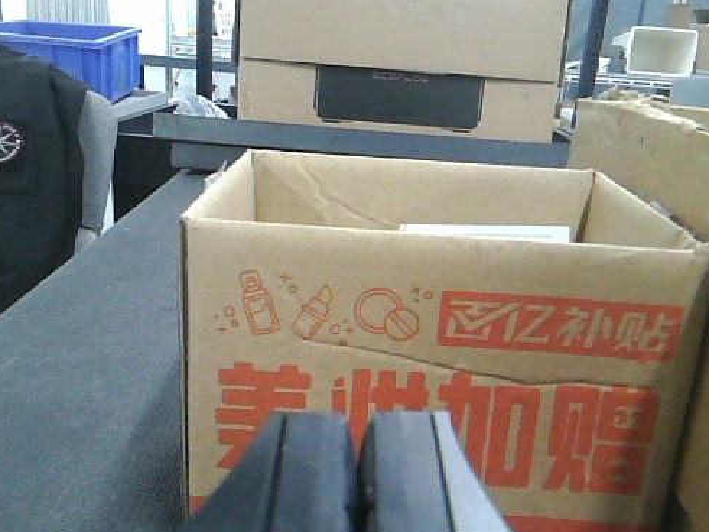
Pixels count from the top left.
quick check: point (399, 42) or the printed box @ (441, 373) closer to cam? The printed box @ (441, 373).
Estimate how far from the lens point (75, 174) is. Approx. 119.3 centimeters.
What distance is point (9, 133) from the camera at? Approx. 112.6 centimeters.
